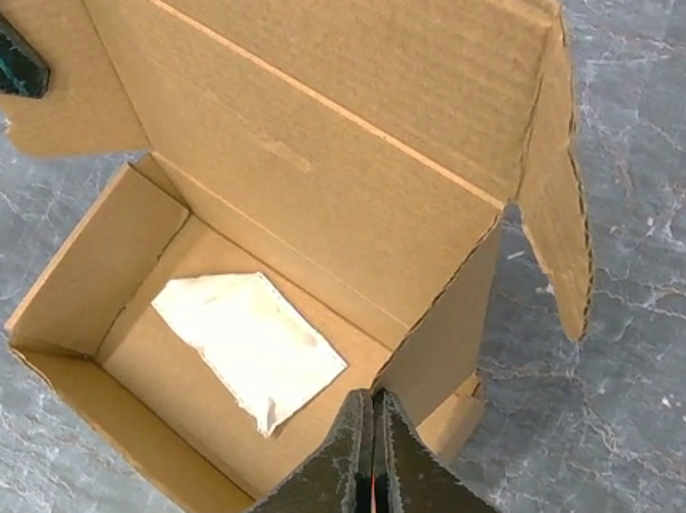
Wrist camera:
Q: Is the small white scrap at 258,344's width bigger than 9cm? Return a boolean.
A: False
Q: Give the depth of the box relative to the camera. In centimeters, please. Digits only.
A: 16.6
